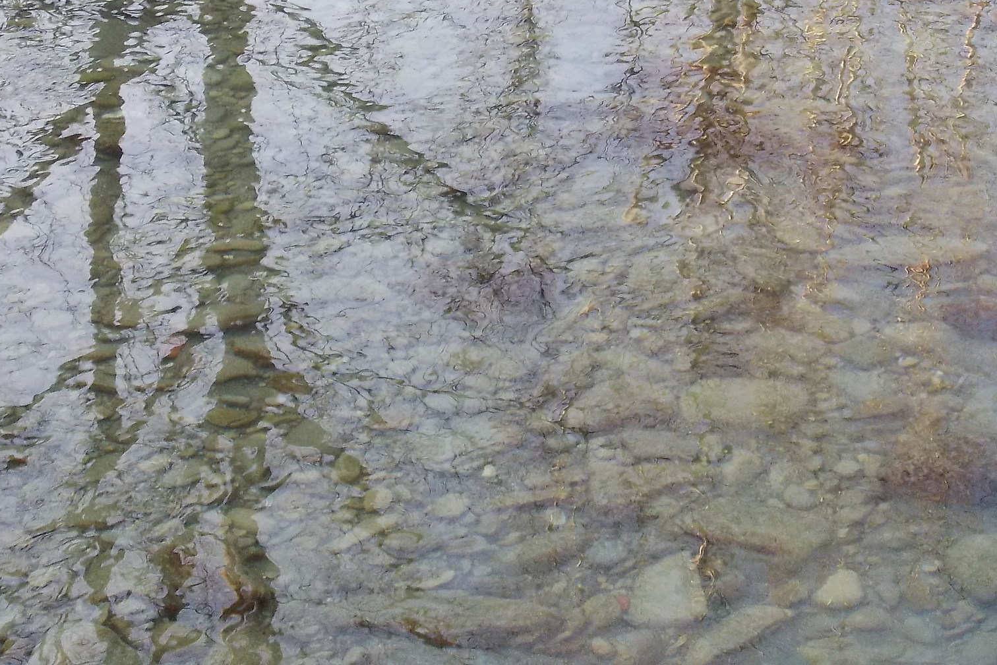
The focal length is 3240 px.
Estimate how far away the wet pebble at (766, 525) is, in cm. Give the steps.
Edges: (688, 513), (828, 543)
Actual span ≈ 18.6 cm
Apparent span = sqrt((828 - 688)^2 + (543 - 513)^2) = 143 px
Depth = focal length * actual span / apparent span = 3240 * 18.6 / 143 = 421.4 cm
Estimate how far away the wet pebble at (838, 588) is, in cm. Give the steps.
Edges: (813, 593), (864, 593)
Actual span ≈ 6.3 cm
Apparent span = 864 - 813 = 51 px
Depth = focal length * actual span / apparent span = 3240 * 6.3 / 51 = 400.2 cm
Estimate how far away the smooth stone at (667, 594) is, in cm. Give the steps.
Edges: (629, 598), (706, 598)
Actual span ≈ 9.5 cm
Apparent span = 706 - 629 = 77 px
Depth = focal length * actual span / apparent span = 3240 * 9.5 / 77 = 399.7 cm
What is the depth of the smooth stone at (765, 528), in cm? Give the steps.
Edges: (689, 513), (829, 541)
Actual span ≈ 18.6 cm
Apparent span = sqrt((829 - 689)^2 + (541 - 513)^2) = 143 px
Depth = focal length * actual span / apparent span = 3240 * 18.6 / 143 = 421.4 cm
